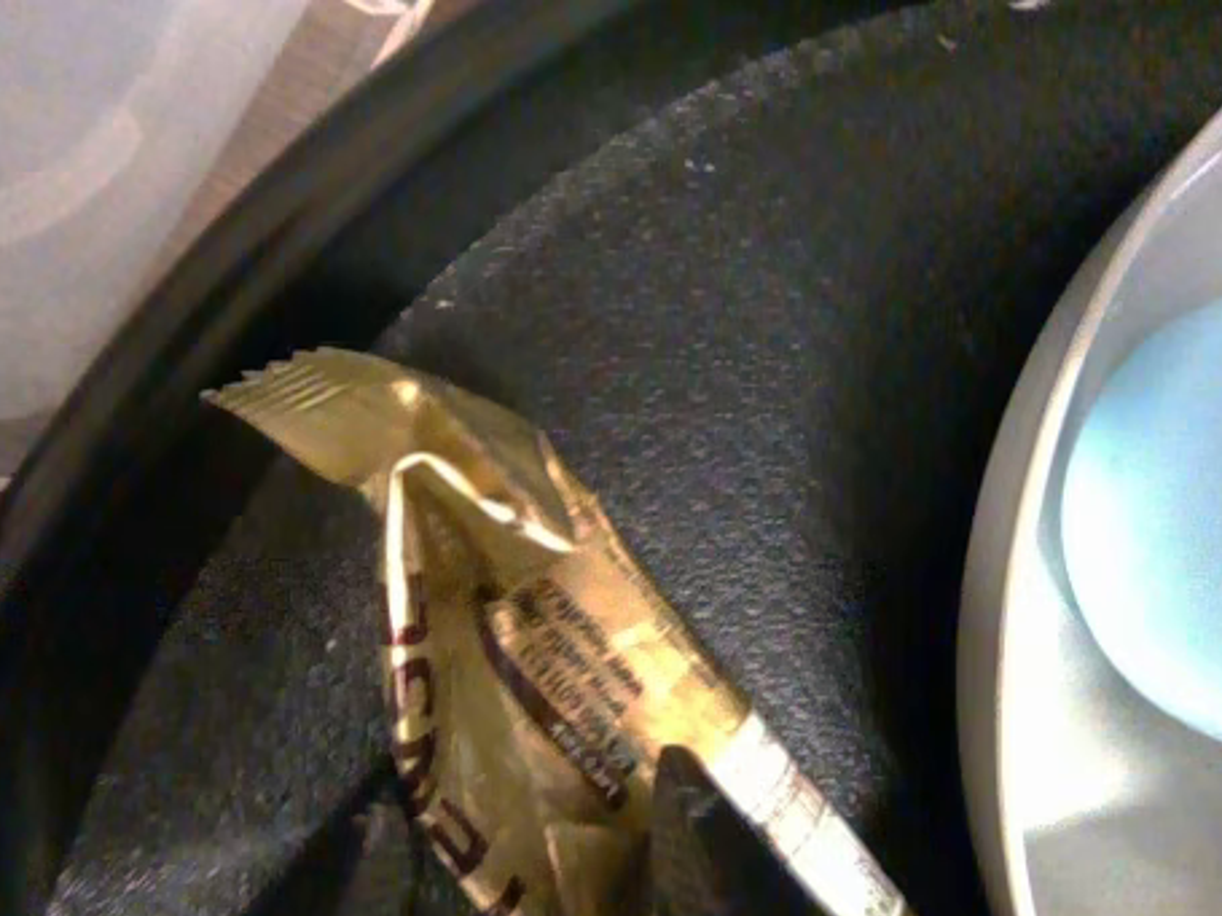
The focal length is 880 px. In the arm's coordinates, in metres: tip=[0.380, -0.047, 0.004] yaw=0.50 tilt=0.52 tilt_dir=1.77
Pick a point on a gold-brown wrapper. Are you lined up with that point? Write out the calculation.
Gold-brown wrapper: at (551, 675)
Spot straight below the gripper: (536, 795)
Offset right in the image ≈ 0.000 m
Offset up in the image ≈ 0.015 m
Image right, in the arm's axes = (cos(yaw), sin(yaw)) = (cos(0.50), sin(0.50)) = (0.878, 0.479)
Image up, in the arm's axes = (-sin(yaw), cos(yaw)) = (-0.479, 0.878)
Move = offset right × image right + offset up × image up = 0.000 × (0.878, 0.479) + 0.015 × (-0.479, 0.878) = (-0.007, 0.013) m
New position = tip + move = (0.380, -0.047) + (-0.007, 0.013) = (0.373, -0.034) m
Distance to move = √((-0.007)² + 0.013²) = 0.015 m
Lined up (within 0.02 m)? 0.015 < 0.02, so yes
